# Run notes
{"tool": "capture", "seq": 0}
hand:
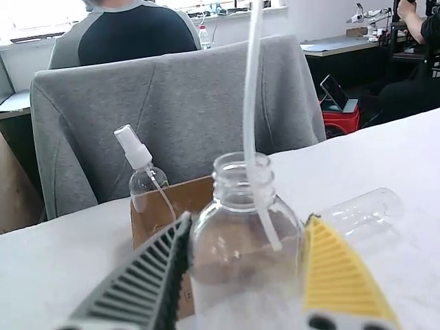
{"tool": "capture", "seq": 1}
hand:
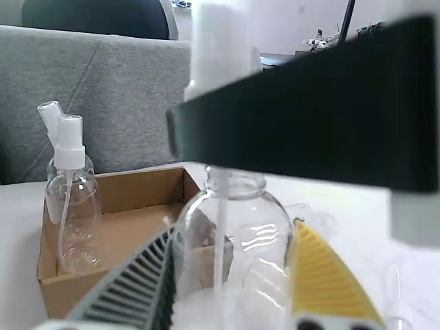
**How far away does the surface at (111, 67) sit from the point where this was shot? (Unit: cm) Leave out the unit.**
43.2

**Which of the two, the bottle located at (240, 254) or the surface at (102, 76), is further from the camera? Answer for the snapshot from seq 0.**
surface at (102, 76)

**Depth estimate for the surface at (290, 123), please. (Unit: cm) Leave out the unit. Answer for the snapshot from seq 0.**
59.9

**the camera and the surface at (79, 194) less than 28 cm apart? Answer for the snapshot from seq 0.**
nope

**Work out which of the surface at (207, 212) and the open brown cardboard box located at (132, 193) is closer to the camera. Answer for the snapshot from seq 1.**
surface at (207, 212)

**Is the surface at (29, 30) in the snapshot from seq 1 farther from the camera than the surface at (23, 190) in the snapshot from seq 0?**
nope

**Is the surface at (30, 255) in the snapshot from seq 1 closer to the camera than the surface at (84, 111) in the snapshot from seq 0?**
yep

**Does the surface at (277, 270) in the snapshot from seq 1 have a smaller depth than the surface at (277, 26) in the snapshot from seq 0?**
yep

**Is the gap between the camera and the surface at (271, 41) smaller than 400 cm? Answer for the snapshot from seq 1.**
yep

